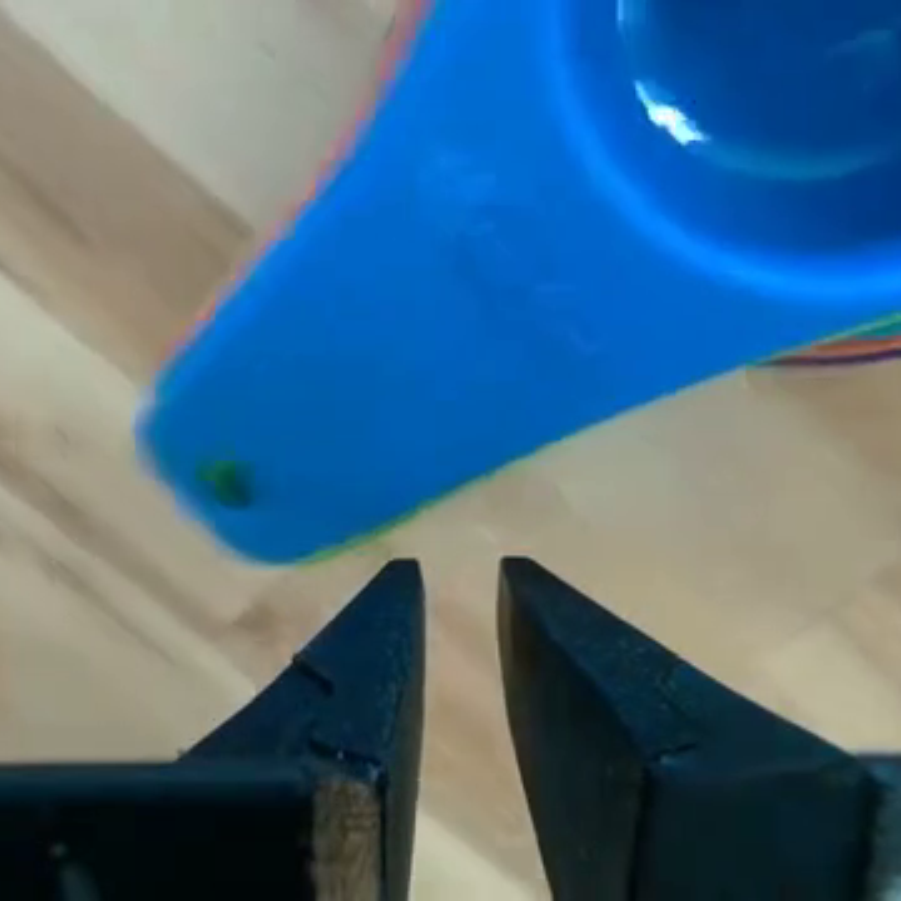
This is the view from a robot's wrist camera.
Compared with the fingertips, the blue handle at [251, 476] sits off to the side by 2.9 centimetres to the left.
Viewed through the wrist-mounted camera, the blue handle at [251, 476] is displaced vertically from the gripper's boresight by 1.6 centimetres up.
